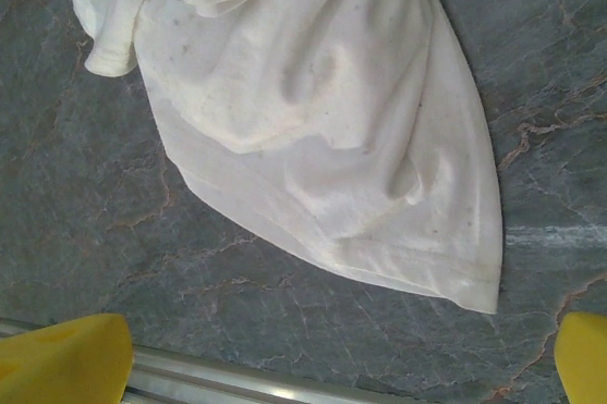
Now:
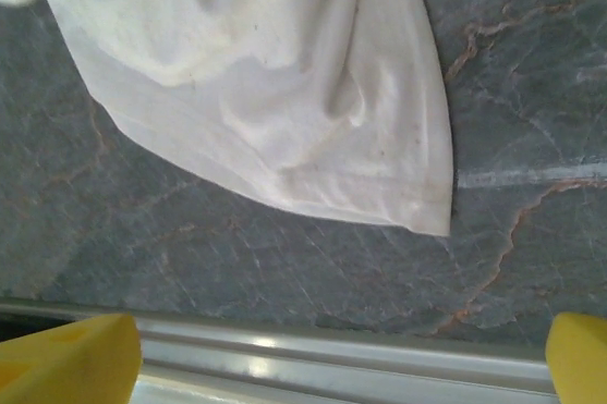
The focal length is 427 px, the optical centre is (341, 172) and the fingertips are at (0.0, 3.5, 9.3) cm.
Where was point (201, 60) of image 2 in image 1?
[273, 136]
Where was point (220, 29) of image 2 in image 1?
[296, 115]
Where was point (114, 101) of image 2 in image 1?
[188, 162]
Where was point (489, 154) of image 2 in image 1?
[538, 239]
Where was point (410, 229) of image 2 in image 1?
[457, 303]
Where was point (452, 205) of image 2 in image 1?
[500, 284]
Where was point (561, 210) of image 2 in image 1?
out of view
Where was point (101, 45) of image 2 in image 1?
[185, 115]
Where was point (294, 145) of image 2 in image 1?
[353, 218]
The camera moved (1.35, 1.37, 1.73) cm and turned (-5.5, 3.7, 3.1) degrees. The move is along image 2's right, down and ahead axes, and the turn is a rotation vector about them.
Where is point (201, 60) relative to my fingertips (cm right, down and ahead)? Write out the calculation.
Same point in image 1: (273, 136)
Lens distortion: small
With the camera's turn undone = (273, 136) rotated by (5.5, -3.7, -3.1) degrees = (240, 98)
Shift in x = 240 - 201 = 39 px
Pixels from centre = 240 - 341 = -101 px
Depth = (focal length * move right - pixels from centre * move ahead) / shift = (427 * 1.35 - (-101) * 1.73) / 39 = (576.45 - (-174.73)) / 39 = 751.18 / 39 = 19.3 cm
Right of the camera = (x - centre x) * depth / focal length = (201 - 341) * 19.3 / 427 = -6.3 cm
Down from the camera = (y - centre y) * depth / focal length = (60 - 172) * 19.3 / 427 = -5.1 cm
Offset = (right, down, depth) - fingertips = (-6.3, -5.1, 19.3) - (0.0, 3.5, 9.3) = (-6.3, -8.6, 10.0) cm
Is that point where the fingertips would close? no
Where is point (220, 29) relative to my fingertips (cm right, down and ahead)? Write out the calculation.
Same point in image 1: (296, 115)
Lens distortion: small
With the camera's turn undone = (296, 115) rotated by (5.5, -3.7, -3.1) degrees = (263, 75)
Shift in y = 75 - 29 = 46 px
Pixels from centre = 75 - 172 = -97 px
Depth = (focal length * move down - pixels from centre * move ahead) / shift = (427 * 1.37 - (-97) * 1.73) / 46 = (584.99 - (-167.81)) / 46 = 752.8 / 46 = 16.4 cm
Right of the camera = (x - centre x) * depth / focal length = (220 - 341) * 16.4 / 427 = -4.6 cm
Down from the camera = (y - centre y) * depth / focal length = (29 - 172) * 16.4 / 427 = -5.5 cm
Offset = (right, down, depth) - fingertips = (-4.6, -5.5, 16.4) - (0.0, 3.5, 9.3) = (-4.6, -9.0, 7.1) cm
Is that point where the fingertips would close? no
